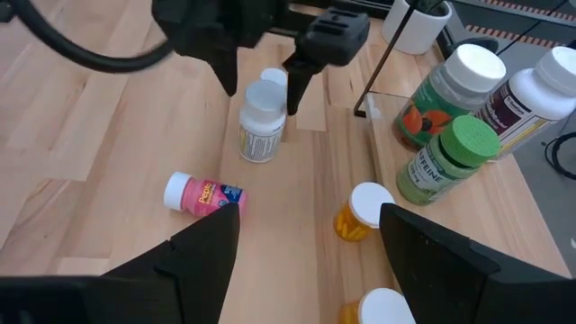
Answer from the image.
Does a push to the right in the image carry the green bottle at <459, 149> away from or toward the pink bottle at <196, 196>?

away from

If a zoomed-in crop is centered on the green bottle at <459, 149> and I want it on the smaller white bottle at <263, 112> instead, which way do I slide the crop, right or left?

left

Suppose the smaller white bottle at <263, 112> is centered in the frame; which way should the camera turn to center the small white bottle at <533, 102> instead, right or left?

right

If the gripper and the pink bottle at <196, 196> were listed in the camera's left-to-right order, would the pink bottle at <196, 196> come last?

no

